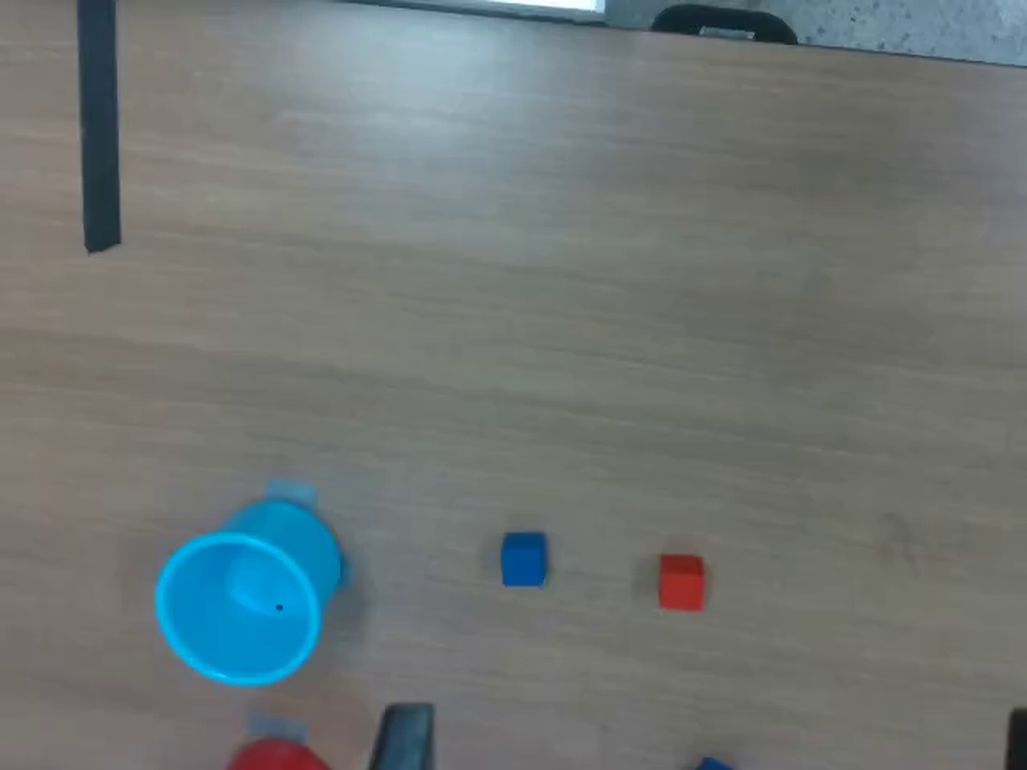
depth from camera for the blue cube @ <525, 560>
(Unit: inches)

around 23.6 inches

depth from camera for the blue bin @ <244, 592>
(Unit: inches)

around 25.7 inches

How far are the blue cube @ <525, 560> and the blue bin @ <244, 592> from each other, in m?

around 0.194 metres

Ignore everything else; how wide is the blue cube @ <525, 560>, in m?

around 0.028 metres

